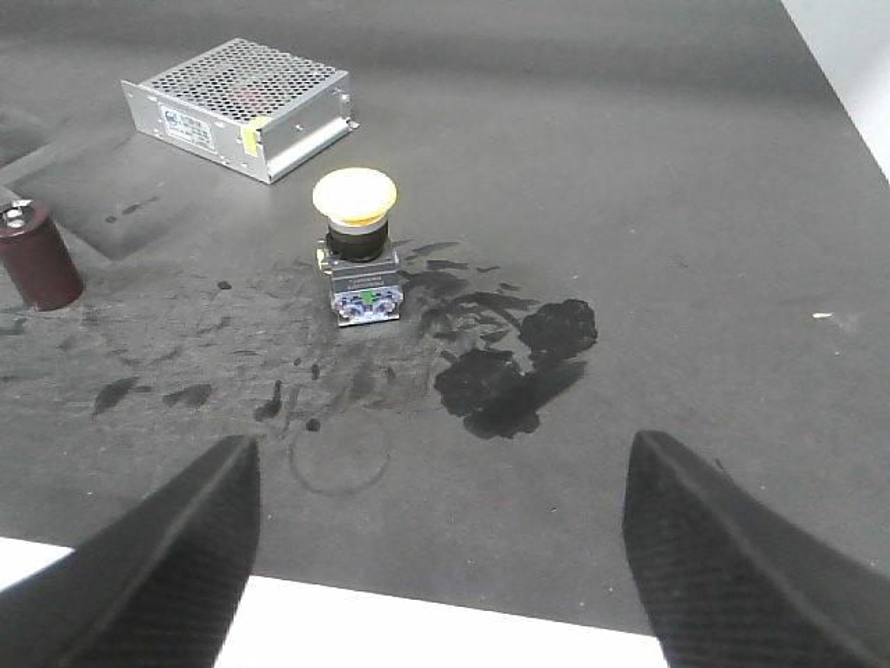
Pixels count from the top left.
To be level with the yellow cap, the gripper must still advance 22 cm.
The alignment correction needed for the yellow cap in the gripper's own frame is 4 cm to the left and 1 cm up.
